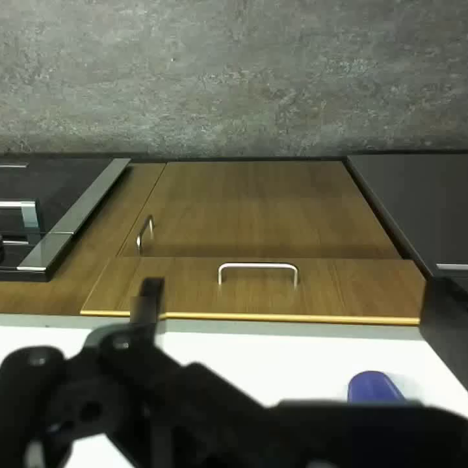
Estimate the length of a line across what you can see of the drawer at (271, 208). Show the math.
True size ≈ 43.0 cm
Edge pixels: (144, 208), (371, 209)
Size in pixels = √((371 − 144)² + (209 − 208)²) = 227 px
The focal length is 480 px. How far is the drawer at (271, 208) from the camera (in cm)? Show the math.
Distance from the camera = focal length × true size / size in pixels = 480 × 43.0 / 227 = 90.9 cm
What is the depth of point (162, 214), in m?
0.91
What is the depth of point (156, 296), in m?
0.15
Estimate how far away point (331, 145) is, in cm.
126.5
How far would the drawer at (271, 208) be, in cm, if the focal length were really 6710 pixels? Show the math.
Distance from the camera = focal length × true size / size in pixels = 6710 × 43.0 / 227 = 1271.1 cm
